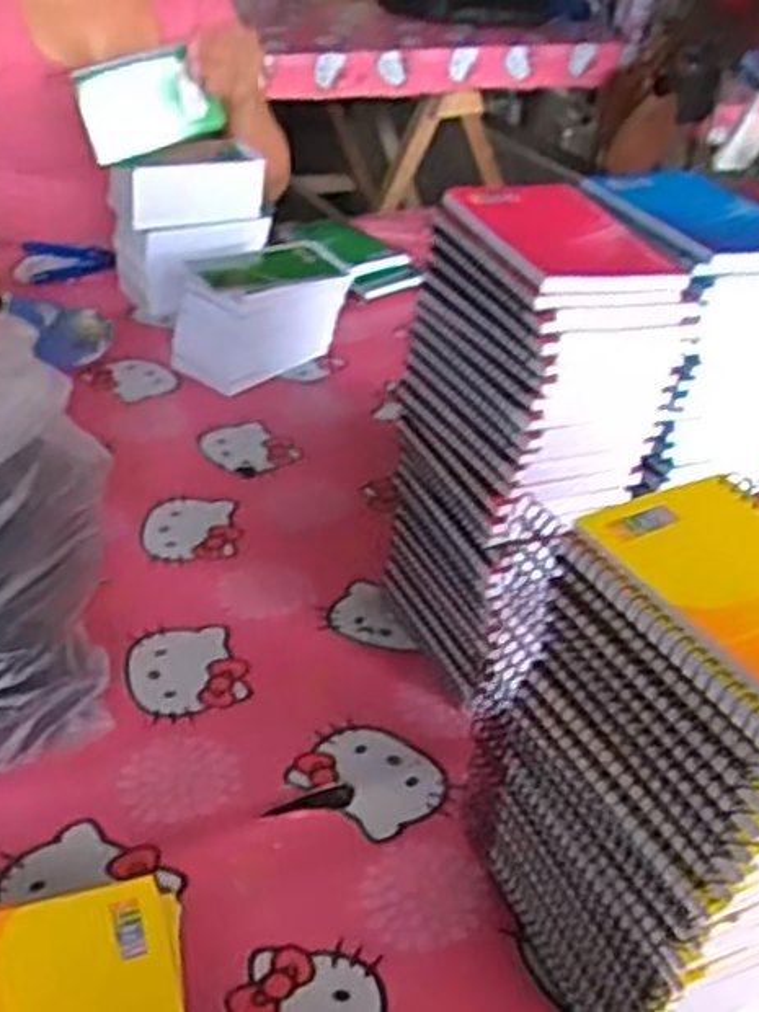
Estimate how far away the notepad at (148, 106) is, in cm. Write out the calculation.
Opposite edges: (87, 140), (218, 100)
Physical span ≈ 12.8 cm
Span in the image = √((218 - 87)² + (140 - 100)²) = 137 px
Focal length ≈ 1100 px
Distance from the camera = focal length × physical span / span in the image = 1100 × 12.8 / 137 = 102.8 cm
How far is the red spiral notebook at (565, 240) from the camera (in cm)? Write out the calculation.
Opposite edges: (443, 197), (685, 285)
Physical span ≈ 13.3 cm
Span in the image = √((685 - 443)² + (285 - 197)²) = 258 px
Distance from the camera = focal length × physical span / span in the image = 1100 × 13.3 / 258 = 56.7 cm
